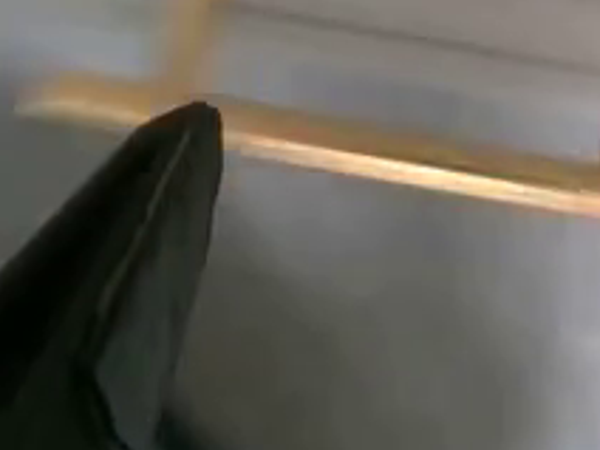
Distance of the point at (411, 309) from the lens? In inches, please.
23.4 inches
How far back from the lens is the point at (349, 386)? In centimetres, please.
60.3 centimetres
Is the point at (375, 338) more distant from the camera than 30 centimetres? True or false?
True
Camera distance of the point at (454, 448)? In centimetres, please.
59.3 centimetres
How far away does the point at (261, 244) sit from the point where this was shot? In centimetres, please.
61.2 centimetres
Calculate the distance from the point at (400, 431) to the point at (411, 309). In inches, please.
3.1 inches
